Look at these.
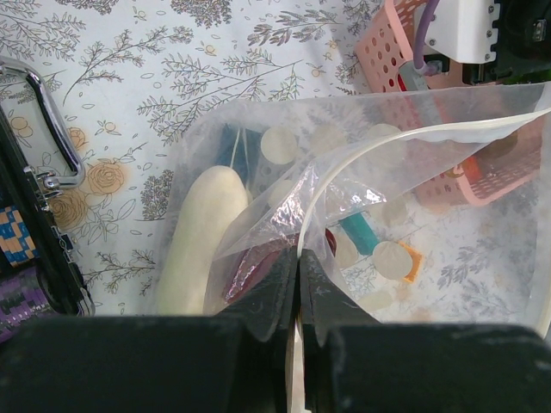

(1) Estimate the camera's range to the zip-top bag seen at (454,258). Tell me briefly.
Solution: 40.0 cm or so.
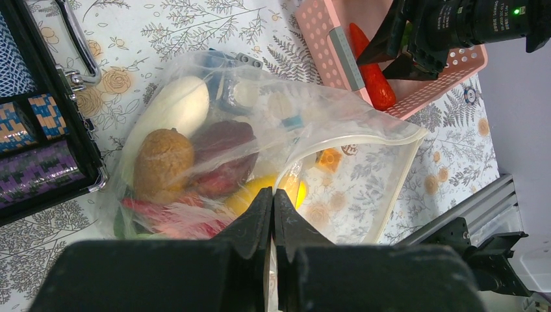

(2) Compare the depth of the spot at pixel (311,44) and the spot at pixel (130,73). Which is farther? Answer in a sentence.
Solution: The spot at pixel (311,44) sits farther back.
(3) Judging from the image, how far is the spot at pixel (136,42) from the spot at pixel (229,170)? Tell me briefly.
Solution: Around 18.7 cm.
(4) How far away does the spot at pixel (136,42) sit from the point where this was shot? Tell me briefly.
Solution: Looks like 31.4 cm.
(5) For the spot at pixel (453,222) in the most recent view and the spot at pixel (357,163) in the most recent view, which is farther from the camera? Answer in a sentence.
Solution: That would be the spot at pixel (453,222) in the most recent view.
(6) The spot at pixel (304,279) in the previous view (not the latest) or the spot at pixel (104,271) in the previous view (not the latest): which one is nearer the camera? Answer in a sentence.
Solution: Pretty sure it's the spot at pixel (304,279) in the previous view (not the latest).
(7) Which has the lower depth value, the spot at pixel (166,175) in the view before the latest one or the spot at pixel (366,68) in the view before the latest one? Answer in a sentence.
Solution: That's the spot at pixel (166,175) in the view before the latest one.
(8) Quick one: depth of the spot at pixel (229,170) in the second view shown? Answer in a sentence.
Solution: The spot at pixel (229,170) in the second view shown sits about 27.2 cm away.
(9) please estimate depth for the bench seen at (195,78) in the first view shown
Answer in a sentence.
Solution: The bench seen at (195,78) in the first view shown sits about 34.6 cm away.
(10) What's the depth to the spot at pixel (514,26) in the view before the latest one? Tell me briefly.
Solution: Close to 29.9 cm.
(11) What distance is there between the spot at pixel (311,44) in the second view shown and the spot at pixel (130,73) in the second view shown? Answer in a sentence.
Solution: They're about 24.2 cm apart.
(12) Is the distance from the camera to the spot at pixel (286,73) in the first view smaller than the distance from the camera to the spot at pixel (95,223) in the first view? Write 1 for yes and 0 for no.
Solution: 0
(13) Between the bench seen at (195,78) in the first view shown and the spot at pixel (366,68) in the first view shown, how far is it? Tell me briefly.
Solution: Estimated: 17.7 cm.
